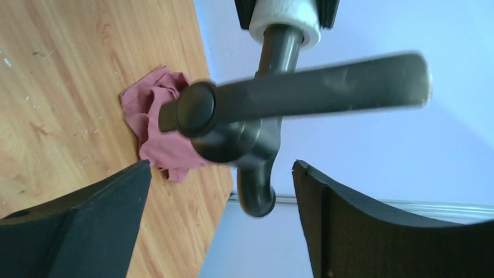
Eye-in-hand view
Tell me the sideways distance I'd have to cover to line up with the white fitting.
Right: 31mm
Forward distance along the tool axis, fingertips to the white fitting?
Around 43mm
